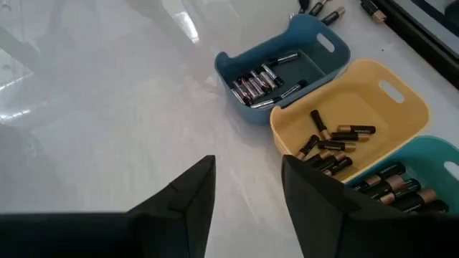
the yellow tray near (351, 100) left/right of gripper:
Right
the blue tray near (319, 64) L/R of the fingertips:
Right
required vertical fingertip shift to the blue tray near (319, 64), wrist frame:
2.4 cm up
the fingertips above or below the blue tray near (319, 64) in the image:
Below
